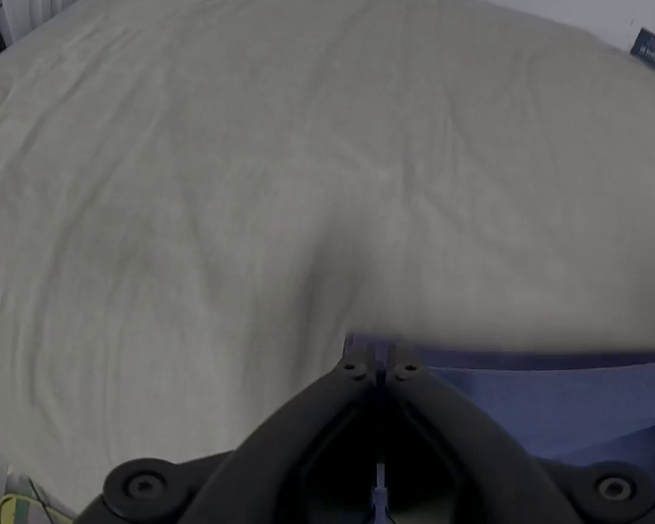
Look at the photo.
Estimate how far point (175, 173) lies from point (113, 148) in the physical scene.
around 0.089 m
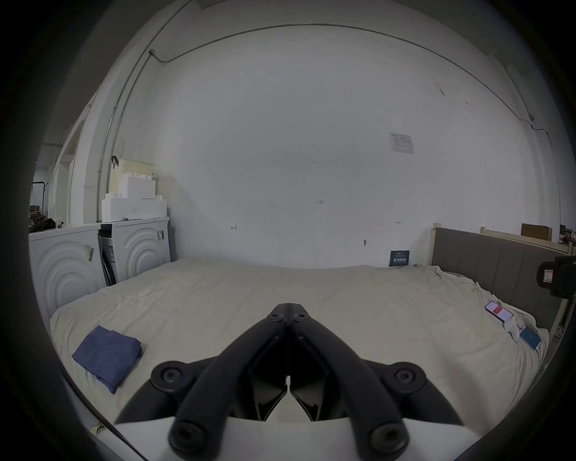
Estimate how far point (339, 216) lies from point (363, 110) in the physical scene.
around 0.891 m
